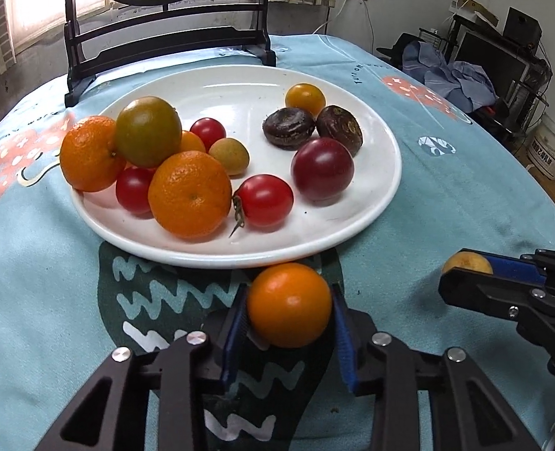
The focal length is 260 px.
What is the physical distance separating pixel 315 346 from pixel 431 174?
0.620 feet

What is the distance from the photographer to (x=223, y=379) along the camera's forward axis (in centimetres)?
6.6

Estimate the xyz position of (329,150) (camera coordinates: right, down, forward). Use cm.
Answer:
(3.0, -4.4, 14.3)

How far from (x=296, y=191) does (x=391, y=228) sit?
0.069m

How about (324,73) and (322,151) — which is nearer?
(322,151)

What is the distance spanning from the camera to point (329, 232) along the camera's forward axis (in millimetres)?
121

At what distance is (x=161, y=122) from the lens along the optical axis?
0.113 metres

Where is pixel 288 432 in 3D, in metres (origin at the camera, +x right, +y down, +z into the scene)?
(0.004, 0.093, 0.087)

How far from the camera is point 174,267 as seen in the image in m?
0.129

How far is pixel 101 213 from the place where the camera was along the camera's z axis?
0.122 m

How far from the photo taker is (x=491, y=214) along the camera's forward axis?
0.586 ft

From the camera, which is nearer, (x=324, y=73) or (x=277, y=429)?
(x=277, y=429)

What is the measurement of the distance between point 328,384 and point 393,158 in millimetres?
152

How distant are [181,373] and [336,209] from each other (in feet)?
0.424

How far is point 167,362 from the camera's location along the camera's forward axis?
6.5cm

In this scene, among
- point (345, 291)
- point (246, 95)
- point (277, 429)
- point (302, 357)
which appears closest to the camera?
point (277, 429)

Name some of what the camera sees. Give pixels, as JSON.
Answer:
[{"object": "white plate", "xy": [371, 194]}, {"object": "window", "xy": [55, 11]}]

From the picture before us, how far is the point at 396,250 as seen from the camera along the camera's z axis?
15.2 centimetres
